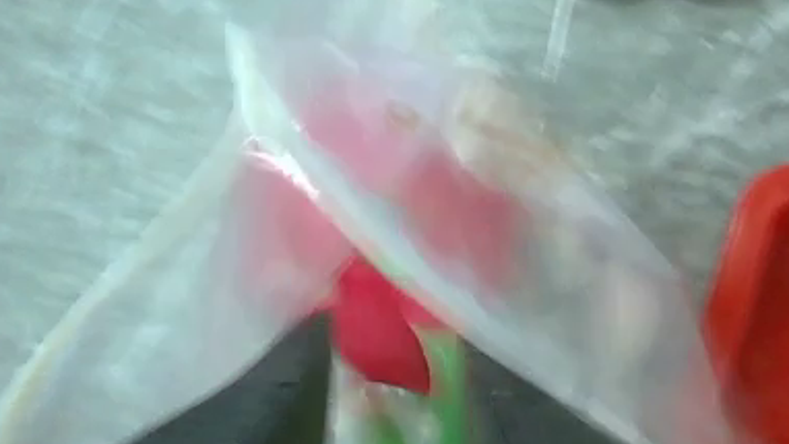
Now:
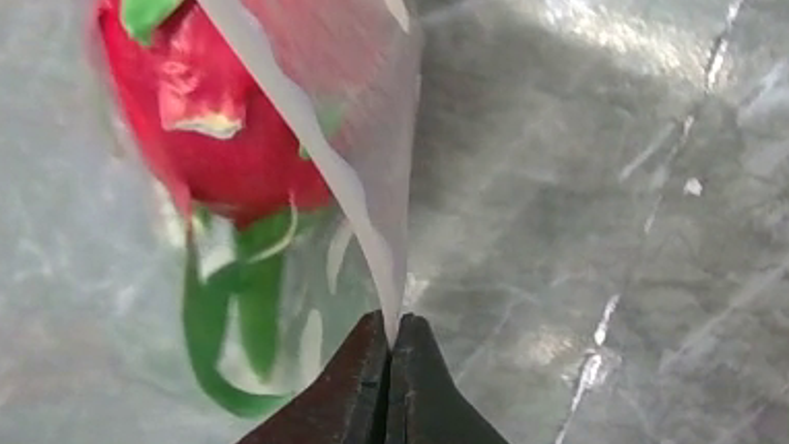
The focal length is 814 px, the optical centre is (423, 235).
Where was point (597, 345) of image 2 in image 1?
hidden
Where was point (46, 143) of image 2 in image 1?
[49, 255]
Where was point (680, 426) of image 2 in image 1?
hidden
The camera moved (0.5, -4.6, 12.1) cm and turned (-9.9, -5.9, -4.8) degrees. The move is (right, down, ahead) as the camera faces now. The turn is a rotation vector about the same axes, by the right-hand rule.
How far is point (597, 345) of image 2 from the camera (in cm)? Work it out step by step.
Same point in image 1: hidden, so can't triangulate
Depth by eye ≈ 27.2 cm
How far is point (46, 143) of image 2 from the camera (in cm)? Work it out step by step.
Same point in image 1: (49, 255)
Lens distortion: small
With the camera's turn undone = (49, 255) rotated by (9.9, 5.9, 4.8) degrees = (147, 88)
Disparity in x = 147 − 46 = 101 px
Pixels from centre = 147 − 423 = -276 px
Depth = (focal length × move right − pixels from centre × move ahead) ÷ disparity = (814 × 0.5 − (-276) × 12.1) ÷ 101 = (407 − (-3339.6)) ÷ 101 = 3746.6 ÷ 101 = 37.1 cm
